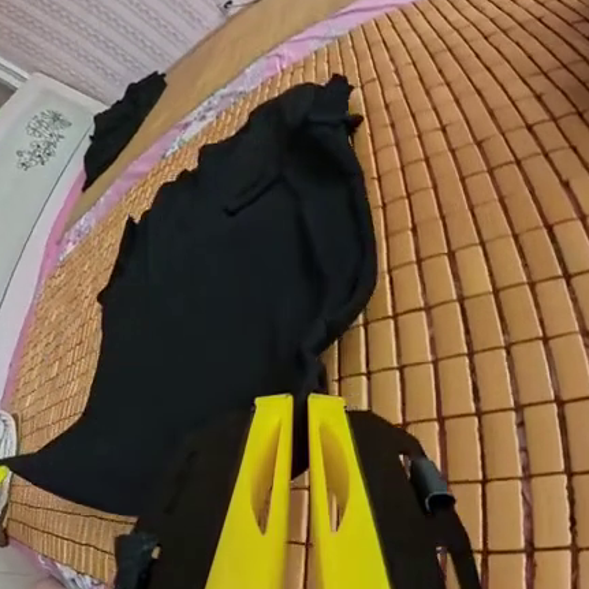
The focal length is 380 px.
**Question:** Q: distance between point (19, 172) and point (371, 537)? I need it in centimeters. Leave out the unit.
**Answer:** 163.1

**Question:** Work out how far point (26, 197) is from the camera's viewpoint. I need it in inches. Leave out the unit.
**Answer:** 47.5

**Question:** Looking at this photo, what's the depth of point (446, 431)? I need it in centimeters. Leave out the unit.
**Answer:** 18.4

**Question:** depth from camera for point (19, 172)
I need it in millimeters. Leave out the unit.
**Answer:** 1213

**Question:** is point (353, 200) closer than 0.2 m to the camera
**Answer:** No.

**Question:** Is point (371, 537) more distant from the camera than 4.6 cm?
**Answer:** Yes.

